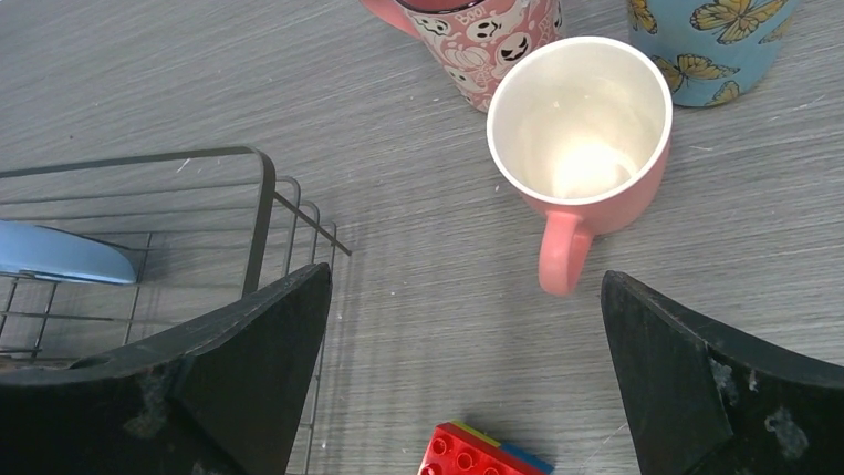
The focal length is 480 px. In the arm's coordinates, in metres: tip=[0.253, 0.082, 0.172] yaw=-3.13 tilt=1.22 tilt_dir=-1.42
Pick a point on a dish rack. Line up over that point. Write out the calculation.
Dish rack: pixel (209, 220)
Going straight down, the gripper lands at: (562, 329)
Error right in the picture: about -0.300 m
Error up in the picture: about 0.101 m
Picture right, in the arm's axes = (cos(yaw), sin(yaw)) = (cos(-3.13), sin(-3.13)) = (-1.000, -0.012)
Picture up, in the arm's axes = (-sin(yaw), cos(yaw)) = (0.012, -1.000)
Move = error right * picture right + error up * picture up = -0.300 * (-1.000, -0.012) + 0.101 * (0.012, -1.000) = (0.301, -0.097) m
New position = tip + move = (0.253, 0.082) + (0.301, -0.097) = (0.554, -0.015) m
Length of the move = sqrt(0.301^2 + (-0.097)^2) = 0.316 m
Already lined up (within 0.02 m)? 0.316 >= 0.02, so no
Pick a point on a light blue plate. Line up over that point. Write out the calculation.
Light blue plate: pixel (47, 254)
Going straight down, the gripper lands at: (562, 329)
Error right in the picture: about -0.302 m
Error up in the picture: about 0.046 m
Picture right, in the arm's axes = (cos(yaw), sin(yaw)) = (cos(-3.13), sin(-3.13)) = (-1.000, -0.012)
Picture up, in the arm's axes = (-sin(yaw), cos(yaw)) = (0.012, -1.000)
Move = error right * picture right + error up * picture up = -0.302 * (-1.000, -0.012) + 0.046 * (0.012, -1.000) = (0.303, -0.042) m
New position = tip + move = (0.253, 0.082) + (0.303, -0.042) = (0.556, 0.040) m
Length of the move = sqrt(0.303^2 + (-0.042)^2) = 0.306 m
Already lined up (within 0.02 m)? 0.306 >= 0.02, so no
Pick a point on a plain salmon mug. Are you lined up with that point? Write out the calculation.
Plain salmon mug: pixel (577, 128)
Going straight down, the gripper lands at: (562, 329)
Error right in the picture: about 0.022 m
Error up in the picture: about 0.114 m
Picture right, in the arm's axes = (cos(yaw), sin(yaw)) = (cos(-3.13), sin(-3.13)) = (-1.000, -0.012)
Picture up, in the arm's axes = (-sin(yaw), cos(yaw)) = (0.012, -1.000)
Move = error right * picture right + error up * picture up = 0.022 * (-1.000, -0.012) + 0.114 * (0.012, -1.000) = (-0.021, -0.114) m
New position = tip + move = (0.253, 0.082) + (-0.021, -0.114) = (0.232, -0.032) m
Length of the move = sqrt((-0.021)^2 + (-0.114)^2) = 0.116 m
Lined up (within 0.02 m)? 0.116 >= 0.02, so no
